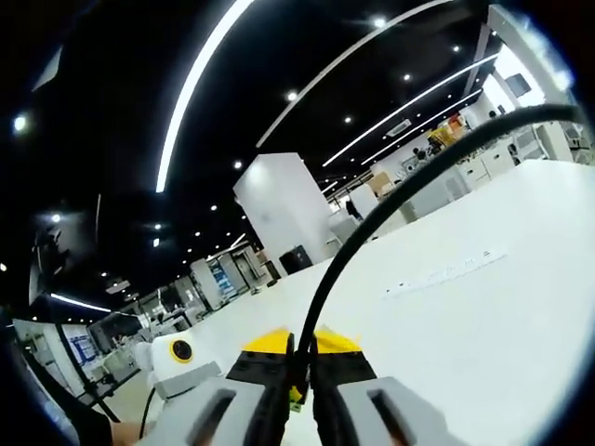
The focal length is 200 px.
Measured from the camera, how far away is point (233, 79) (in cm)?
163.5

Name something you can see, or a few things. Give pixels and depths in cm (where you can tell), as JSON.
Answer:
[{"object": "black cable", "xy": [372, 223]}, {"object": "light strip", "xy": [188, 92], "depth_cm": 111.8}]

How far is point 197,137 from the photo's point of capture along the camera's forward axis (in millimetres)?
2243

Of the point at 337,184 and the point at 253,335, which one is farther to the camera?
the point at 337,184

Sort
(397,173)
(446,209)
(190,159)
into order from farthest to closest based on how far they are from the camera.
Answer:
(397,173)
(190,159)
(446,209)

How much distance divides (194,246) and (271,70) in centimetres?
462.1

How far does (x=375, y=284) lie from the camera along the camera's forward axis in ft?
1.515

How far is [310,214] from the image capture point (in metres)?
3.139

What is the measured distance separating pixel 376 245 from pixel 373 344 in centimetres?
64.9

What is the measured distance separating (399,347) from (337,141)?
4.985 m

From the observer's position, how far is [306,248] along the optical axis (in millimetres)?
2956

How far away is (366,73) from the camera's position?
2333 millimetres

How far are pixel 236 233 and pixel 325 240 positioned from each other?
272.4 cm

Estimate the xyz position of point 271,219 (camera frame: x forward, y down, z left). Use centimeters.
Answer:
(316.2, -27.2, 46.3)

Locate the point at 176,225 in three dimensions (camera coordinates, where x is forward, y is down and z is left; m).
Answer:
(3.828, -0.256, 2.823)

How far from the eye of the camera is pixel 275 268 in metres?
3.611

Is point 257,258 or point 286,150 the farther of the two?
point 257,258

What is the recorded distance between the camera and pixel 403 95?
3.239 metres
